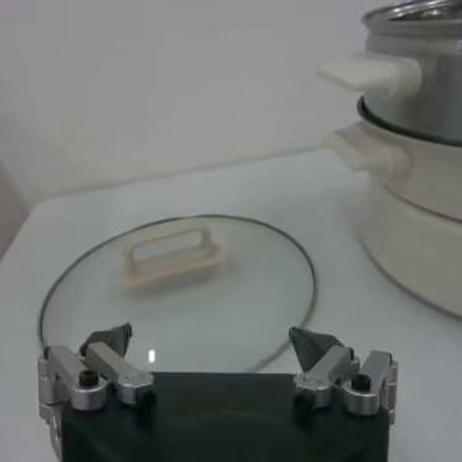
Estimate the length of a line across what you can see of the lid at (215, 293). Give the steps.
True size ≈ 28.1 cm
Opposite edges: (49, 293), (315, 293)
Apparent size = 315 − 49 = 266 px
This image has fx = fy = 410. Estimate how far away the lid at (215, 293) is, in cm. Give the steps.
Depth = focal length × true size / apparent size = 410 × 28.1 / 266 = 43.3 cm
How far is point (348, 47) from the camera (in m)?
0.60
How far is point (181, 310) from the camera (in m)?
0.40
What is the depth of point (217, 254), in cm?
41.5
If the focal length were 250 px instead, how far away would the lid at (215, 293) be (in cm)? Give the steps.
Depth = focal length × true size / apparent size = 250 × 28.1 / 266 = 26.4 cm
